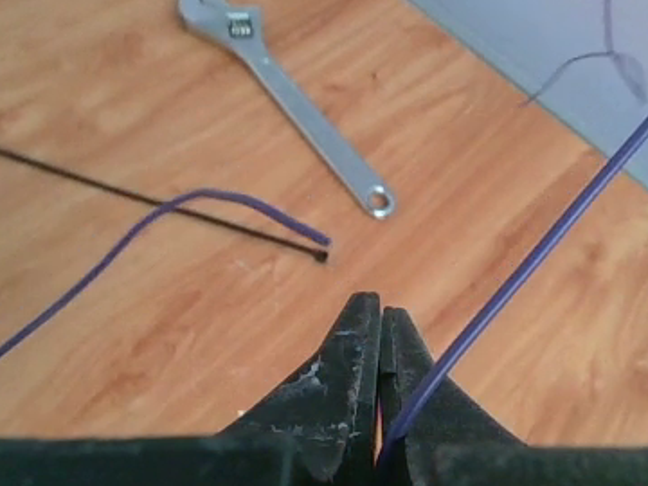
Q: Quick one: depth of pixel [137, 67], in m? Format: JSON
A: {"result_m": 0.524}
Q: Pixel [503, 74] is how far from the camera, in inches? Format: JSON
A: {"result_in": 25.2}
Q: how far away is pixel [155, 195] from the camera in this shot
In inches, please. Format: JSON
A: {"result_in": 18.5}
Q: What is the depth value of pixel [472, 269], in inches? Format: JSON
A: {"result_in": 19.5}
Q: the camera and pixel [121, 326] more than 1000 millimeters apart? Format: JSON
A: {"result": false}
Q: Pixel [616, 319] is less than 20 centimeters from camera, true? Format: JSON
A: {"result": false}
